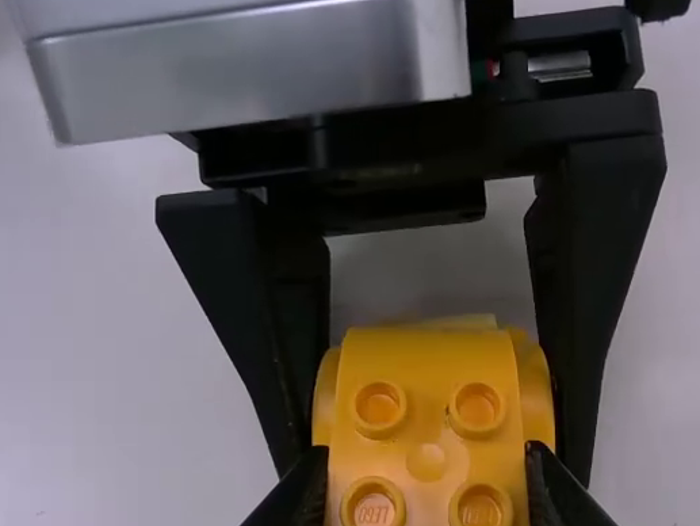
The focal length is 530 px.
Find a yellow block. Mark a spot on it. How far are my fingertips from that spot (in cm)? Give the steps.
Where the fingertips would meet: at (425, 473), depth ≈ 9.5 cm
Yellow block: at (429, 408), depth ≈ 9.0 cm
Ahead = object depth − fingertip depth = 9.0 − 9.5 = -0.5 cm
Right of the fingertips ≈ 0.1 cm
Down from the fingertips ≈ -1.3 cm
Straight-line distance = √(ahead² + right² + down²) = √((-0.5)² + 0.1² + (-1.3)²) = 1.4 cm
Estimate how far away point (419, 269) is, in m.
0.17
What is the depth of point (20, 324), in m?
0.18
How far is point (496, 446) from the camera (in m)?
0.09
